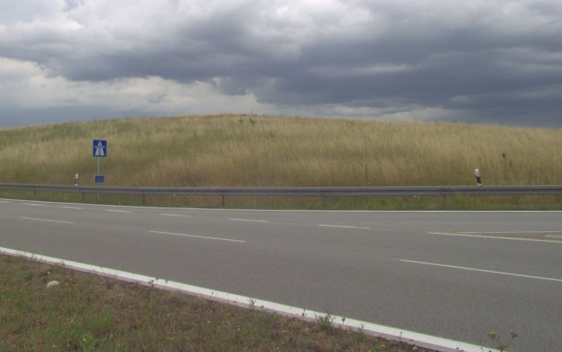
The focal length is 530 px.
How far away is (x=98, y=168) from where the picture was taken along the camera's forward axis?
33491 millimetres

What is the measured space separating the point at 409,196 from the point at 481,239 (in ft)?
25.2

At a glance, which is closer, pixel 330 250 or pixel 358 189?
pixel 330 250

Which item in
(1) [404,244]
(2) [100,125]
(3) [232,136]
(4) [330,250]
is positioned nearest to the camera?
(4) [330,250]

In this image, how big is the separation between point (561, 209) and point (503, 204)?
298cm

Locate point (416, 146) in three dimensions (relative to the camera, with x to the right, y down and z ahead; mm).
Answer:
(7847, -1679, 32538)

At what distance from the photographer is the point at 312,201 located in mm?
20047

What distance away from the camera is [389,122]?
159ft

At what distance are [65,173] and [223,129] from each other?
15.4 m

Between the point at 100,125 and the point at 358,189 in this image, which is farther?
the point at 100,125

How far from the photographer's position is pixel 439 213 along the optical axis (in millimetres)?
17898

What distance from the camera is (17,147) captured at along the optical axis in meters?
48.0

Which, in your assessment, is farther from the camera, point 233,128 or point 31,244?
point 233,128

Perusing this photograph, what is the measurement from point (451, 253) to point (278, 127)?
35569mm

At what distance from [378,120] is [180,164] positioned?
2362cm

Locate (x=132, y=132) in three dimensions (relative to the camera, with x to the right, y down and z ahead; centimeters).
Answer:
(-1487, -428, 5129)

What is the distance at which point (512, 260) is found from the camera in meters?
8.64

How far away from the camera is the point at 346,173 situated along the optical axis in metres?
25.2

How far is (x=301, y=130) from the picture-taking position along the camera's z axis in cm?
4266

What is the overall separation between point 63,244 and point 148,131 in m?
40.0

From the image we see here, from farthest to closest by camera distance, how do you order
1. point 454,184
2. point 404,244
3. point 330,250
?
1. point 454,184
2. point 404,244
3. point 330,250

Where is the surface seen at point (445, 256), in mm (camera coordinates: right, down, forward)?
(2581, 1240, 8931)

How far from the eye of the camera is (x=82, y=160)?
36.2 metres
